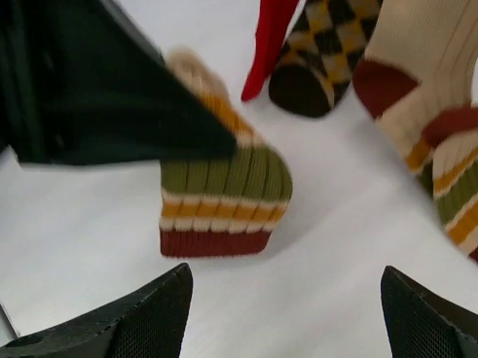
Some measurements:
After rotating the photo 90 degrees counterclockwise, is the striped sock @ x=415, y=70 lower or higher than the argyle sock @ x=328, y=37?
Higher.

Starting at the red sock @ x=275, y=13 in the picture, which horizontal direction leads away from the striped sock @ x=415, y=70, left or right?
Left.

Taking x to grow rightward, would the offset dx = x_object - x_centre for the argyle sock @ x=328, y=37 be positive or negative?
Positive.

